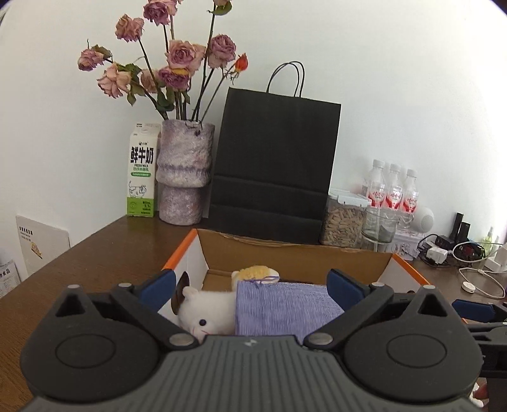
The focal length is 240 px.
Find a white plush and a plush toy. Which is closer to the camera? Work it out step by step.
White plush: pixel (214, 309), depth ~ 21.5 cm
Plush toy: pixel (266, 275), depth ~ 28.2 cm
Comparison: 21.5 < 28.2
Closer: white plush
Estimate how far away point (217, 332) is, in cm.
19.9
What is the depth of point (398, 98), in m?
0.54
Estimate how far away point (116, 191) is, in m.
0.65
